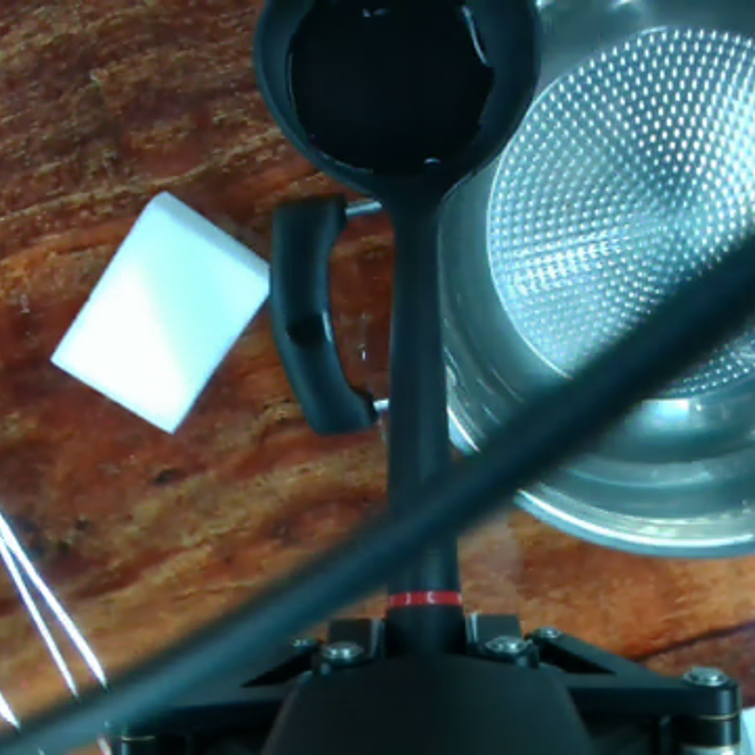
Viewed upside down, would the white rectangular block at (183, 286) look higher in the photo than the handle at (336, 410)? Answer: no
If this picture were projected onto a translucent screen, which side would the steel bowl at (705, 97) be on for someone watching from behind it: left or right? Answer: left
Turn the picture a quarter turn counterclockwise: would the white rectangular block at (183, 286) be above or below the handle? Answer: below
To pass between the white rectangular block at (183, 286) and the handle without going around either, which side of the handle should the fingers skim past, left or right? Answer: left
Stitching this image onto the right end of a panorama, would the steel bowl at (705, 97) sit nearer the stitch line than the far edge? Answer: no
